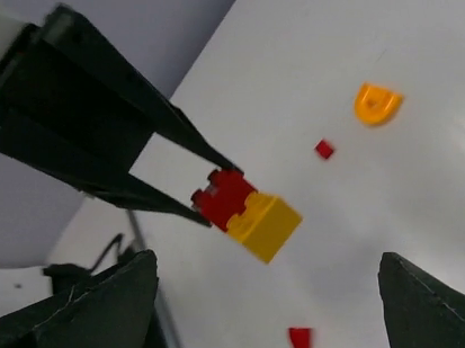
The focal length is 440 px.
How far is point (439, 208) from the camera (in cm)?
39.4
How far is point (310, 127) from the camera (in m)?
0.518
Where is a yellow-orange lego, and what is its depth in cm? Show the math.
Location: (267, 223)
Endpoints: (245, 246), (282, 199)
Span in the image = sqrt((282 - 245)**2 + (246 - 199)**2) = 60 px
Actual span ~ 3.1 cm
Depth = focal length * actual span / span in the image = 440 * 3.1 / 60 = 22.7 cm
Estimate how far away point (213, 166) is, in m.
0.629
